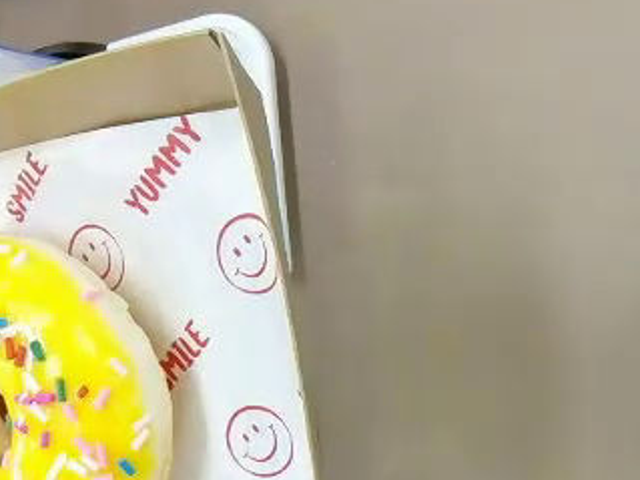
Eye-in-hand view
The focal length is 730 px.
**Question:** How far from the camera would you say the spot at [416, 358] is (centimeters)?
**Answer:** 45.4

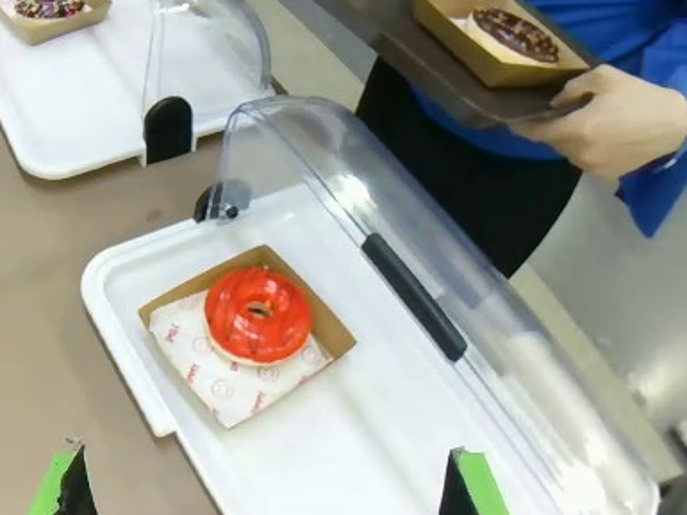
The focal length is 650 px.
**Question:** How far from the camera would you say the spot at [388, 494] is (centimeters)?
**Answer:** 50.0

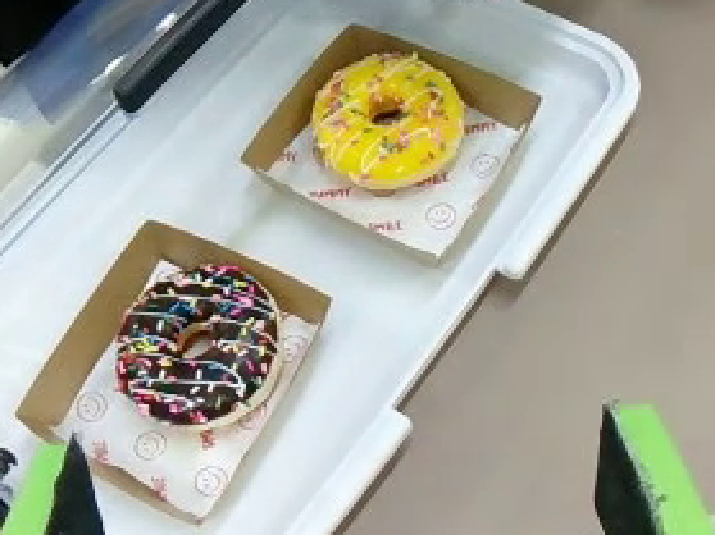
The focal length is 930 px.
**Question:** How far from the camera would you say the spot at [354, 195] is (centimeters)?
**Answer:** 55.7

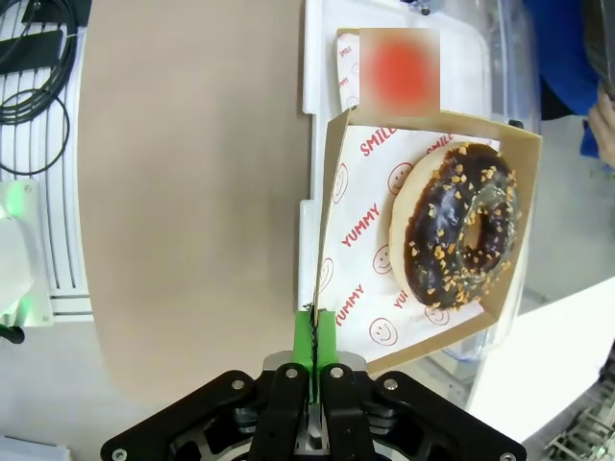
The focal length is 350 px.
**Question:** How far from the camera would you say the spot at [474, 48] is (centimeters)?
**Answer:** 44.7

